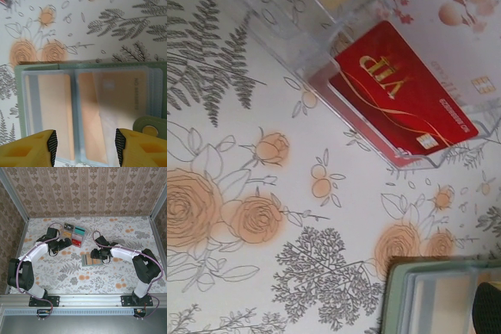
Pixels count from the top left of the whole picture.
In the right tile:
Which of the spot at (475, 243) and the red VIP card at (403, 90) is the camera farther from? The spot at (475, 243)
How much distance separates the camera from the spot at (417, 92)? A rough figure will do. Roughly 18 cm
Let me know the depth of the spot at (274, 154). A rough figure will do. Roughly 18 cm
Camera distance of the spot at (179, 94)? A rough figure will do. Roughly 16 cm
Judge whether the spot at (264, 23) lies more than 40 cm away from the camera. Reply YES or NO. NO
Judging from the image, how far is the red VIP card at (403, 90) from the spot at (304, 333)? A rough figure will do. Roughly 15 cm
